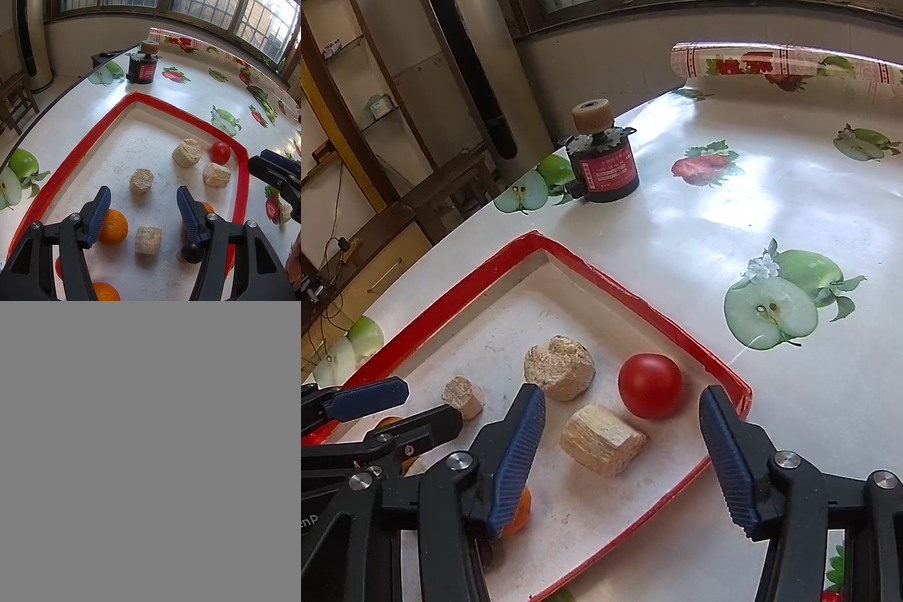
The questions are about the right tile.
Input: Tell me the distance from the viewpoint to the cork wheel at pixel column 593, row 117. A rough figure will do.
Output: 26 cm
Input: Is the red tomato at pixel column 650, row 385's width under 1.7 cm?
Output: no
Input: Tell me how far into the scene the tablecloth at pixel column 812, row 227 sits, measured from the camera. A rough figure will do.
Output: 24 cm
